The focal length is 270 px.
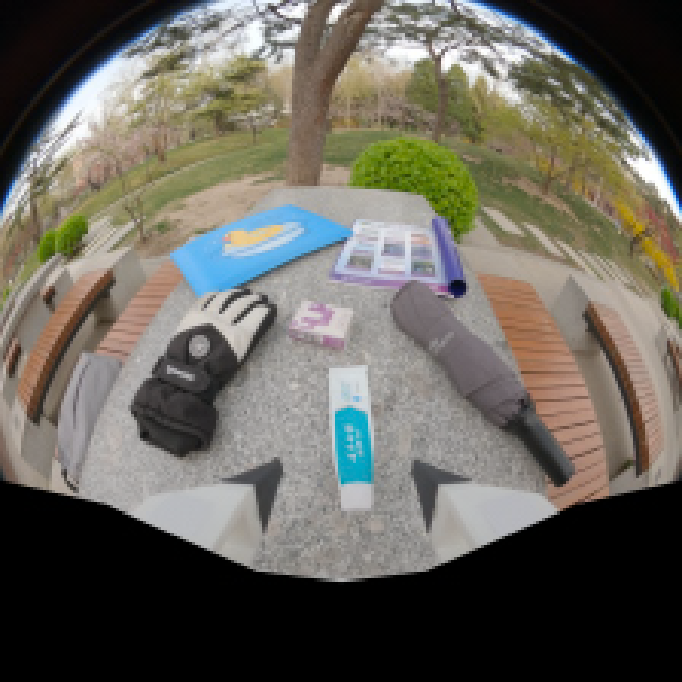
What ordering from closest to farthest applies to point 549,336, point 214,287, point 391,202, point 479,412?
point 479,412 → point 214,287 → point 391,202 → point 549,336

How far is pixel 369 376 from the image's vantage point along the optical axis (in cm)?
30.8

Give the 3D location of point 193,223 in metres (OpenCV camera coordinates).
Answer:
(-1.629, -1.315, 2.388)

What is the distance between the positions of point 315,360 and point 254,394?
3.31 inches

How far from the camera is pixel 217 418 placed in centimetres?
25.2

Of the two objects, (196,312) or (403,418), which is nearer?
(403,418)

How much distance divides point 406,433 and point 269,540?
6.77 inches

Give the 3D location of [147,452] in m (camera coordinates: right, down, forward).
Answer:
(-0.221, 0.125, 0.223)

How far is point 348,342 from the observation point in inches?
13.51

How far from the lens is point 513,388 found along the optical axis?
23.4 centimetres

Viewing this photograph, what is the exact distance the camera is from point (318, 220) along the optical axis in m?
0.569

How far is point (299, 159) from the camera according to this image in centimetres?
219.3

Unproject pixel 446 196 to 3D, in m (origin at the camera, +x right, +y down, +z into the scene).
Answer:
(0.665, -0.931, 1.409)

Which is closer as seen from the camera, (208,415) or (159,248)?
(208,415)

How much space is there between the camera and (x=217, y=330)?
29.8 cm

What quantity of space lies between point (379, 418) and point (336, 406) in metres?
0.047

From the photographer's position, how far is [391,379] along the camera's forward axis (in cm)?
30.5

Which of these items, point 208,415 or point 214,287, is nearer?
point 208,415

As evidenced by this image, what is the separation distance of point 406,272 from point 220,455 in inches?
15.86

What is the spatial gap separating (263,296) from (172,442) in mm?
234

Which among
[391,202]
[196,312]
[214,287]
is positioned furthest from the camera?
[391,202]

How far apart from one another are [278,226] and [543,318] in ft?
3.761

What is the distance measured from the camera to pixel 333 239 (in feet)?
1.700
